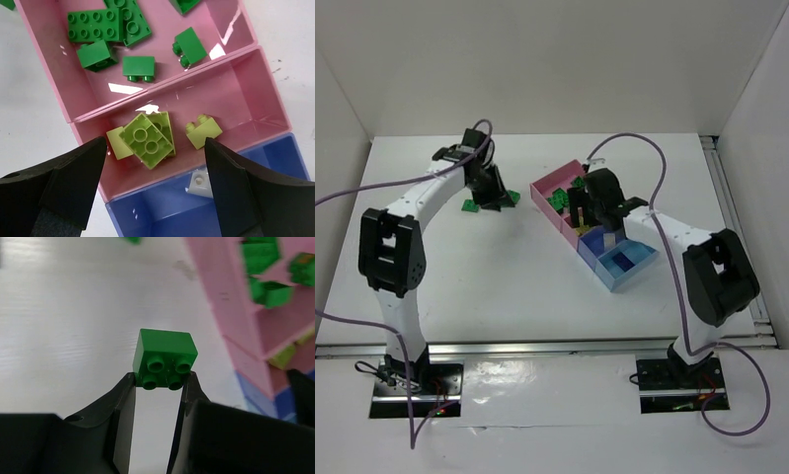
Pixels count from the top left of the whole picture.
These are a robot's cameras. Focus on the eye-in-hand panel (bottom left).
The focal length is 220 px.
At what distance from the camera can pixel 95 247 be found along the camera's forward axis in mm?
187

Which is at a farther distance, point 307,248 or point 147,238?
point 307,248

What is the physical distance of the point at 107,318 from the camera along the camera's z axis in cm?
22.3

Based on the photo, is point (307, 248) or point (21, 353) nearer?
point (21, 353)

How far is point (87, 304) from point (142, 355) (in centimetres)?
11.6

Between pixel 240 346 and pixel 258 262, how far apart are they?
0.095 meters

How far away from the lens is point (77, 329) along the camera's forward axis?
0.713 feet

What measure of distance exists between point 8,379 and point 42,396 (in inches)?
1.57

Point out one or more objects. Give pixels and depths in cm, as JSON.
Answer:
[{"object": "dark green lego", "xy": [164, 357], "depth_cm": 12.5}]

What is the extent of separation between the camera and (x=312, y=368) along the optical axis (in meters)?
0.279

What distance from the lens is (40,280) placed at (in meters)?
0.184

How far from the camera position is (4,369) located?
210mm

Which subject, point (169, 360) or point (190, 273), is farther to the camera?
point (190, 273)

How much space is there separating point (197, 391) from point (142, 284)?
144mm

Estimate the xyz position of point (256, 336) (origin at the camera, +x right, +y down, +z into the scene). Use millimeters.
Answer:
(96, -19, 212)

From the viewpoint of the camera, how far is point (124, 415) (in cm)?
8.5

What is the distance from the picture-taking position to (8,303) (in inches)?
7.22

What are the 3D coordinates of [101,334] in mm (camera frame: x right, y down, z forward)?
(-60, -22, 229)
